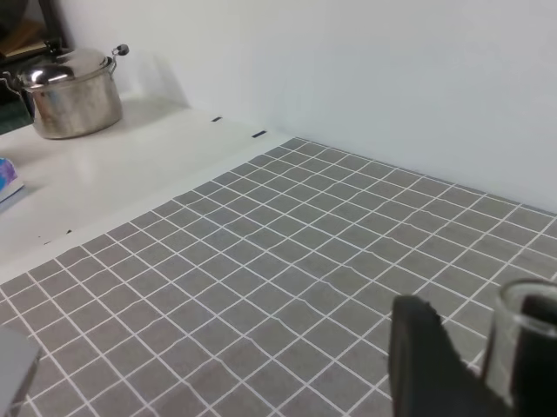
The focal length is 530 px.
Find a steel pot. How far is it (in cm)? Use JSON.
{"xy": [66, 89], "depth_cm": 112.3}
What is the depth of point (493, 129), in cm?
68.9
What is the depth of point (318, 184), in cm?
82.3
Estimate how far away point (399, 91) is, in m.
0.771
